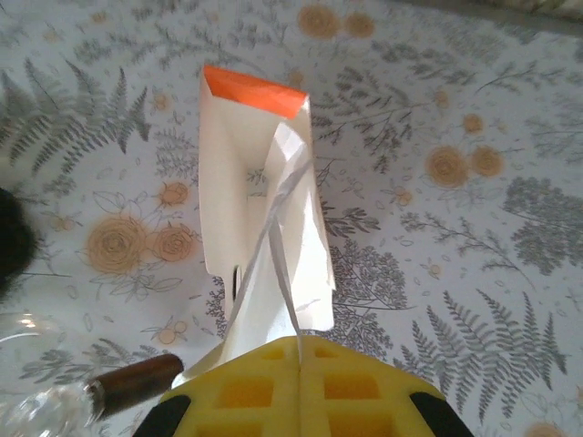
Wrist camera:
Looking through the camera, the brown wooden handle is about 18.7 centimetres away.
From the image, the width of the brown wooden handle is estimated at 2.1 centimetres.
